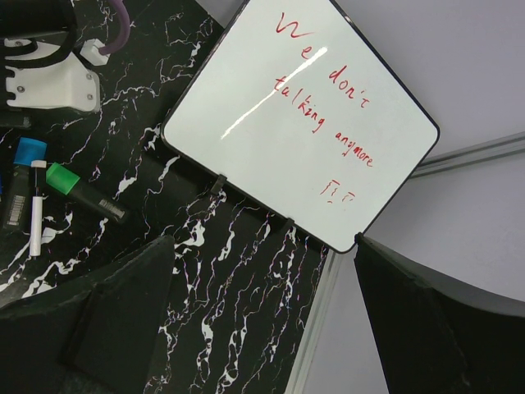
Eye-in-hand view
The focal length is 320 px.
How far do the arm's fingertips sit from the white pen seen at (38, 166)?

Roughly 13.2 inches

